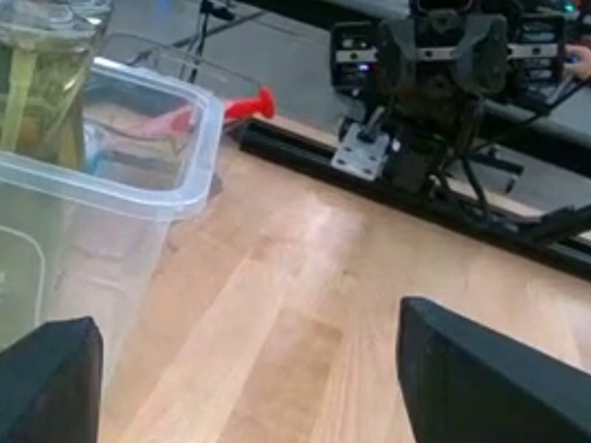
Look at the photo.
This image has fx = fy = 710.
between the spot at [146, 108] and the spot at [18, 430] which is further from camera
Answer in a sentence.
The spot at [146, 108], it's more distant.
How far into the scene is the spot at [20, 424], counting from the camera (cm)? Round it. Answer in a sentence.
It's roughly 7 centimeters from the lens.
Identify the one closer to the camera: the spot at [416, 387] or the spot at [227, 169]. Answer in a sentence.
Pretty sure it's the spot at [416, 387].
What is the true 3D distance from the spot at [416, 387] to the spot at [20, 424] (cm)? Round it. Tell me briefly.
6 centimeters or so.
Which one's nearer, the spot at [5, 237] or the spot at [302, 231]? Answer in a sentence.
The spot at [5, 237] is closer to the camera.
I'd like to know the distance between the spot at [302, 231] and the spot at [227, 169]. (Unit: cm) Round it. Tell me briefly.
Roughly 12 centimeters in a straight line.
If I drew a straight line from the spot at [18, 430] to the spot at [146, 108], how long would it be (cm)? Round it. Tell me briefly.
Approximately 41 centimeters.
